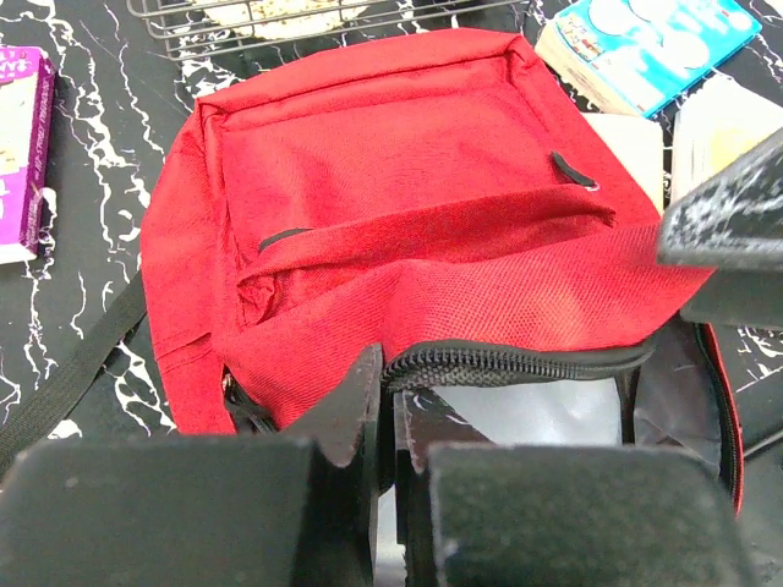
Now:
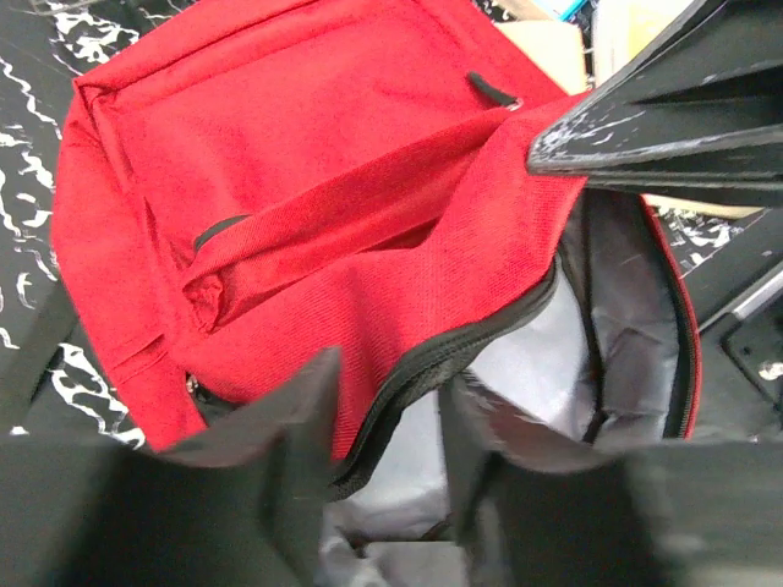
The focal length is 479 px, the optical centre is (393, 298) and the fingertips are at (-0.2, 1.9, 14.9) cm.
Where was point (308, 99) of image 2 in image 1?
[395, 147]
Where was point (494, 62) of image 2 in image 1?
[577, 149]
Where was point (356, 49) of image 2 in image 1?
[450, 114]
